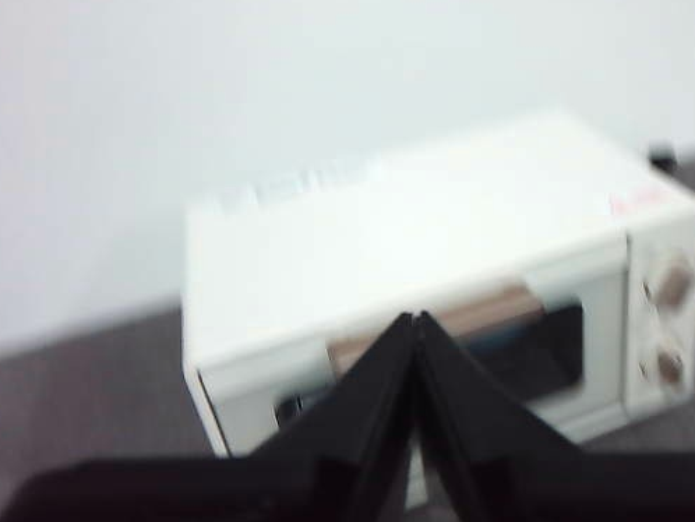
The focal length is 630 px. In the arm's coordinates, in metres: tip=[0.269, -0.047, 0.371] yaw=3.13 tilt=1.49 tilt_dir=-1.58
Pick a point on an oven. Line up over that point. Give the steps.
Oven: pixel (445, 247)
Where the gripper would land: below the image
Offset right in the image ≈ 0.005 m
Offset up in the image ≈ 0.284 m
Image right, in the arm's axes = (cos(yaw), sin(yaw)) = (cos(3.13), sin(3.13)) = (-1.000, 0.012)
Image up, in the arm's axes = (-sin(yaw), cos(yaw)) = (-0.012, -1.000)
Move = offset right × image right + offset up × image up = 0.005 × (-1.000, 0.012) + 0.284 × (-0.012, -1.000) = (-0.008, -0.284) m
Target = tip + move = (0.269, -0.047) + (-0.008, -0.284) = (0.261, -0.331) m
Distance to move = √((-0.008)² + (-0.284)²) = 0.284 m
Lined up already (within 0.02 m)? 0.284 ≥ 0.02, so no
